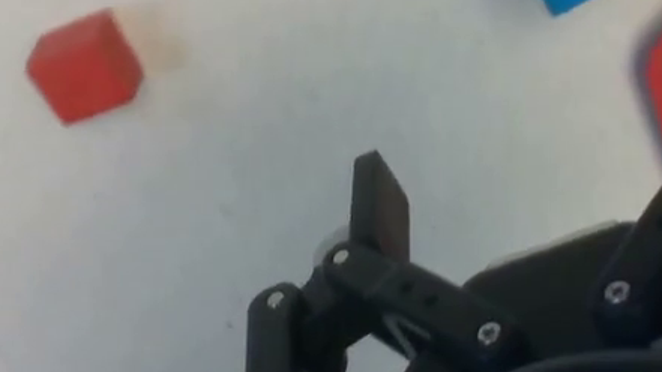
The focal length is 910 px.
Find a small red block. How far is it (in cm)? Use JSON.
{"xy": [83, 63], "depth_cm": 34.5}
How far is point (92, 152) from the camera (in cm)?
40.0
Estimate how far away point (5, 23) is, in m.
0.36
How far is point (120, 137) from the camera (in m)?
0.40
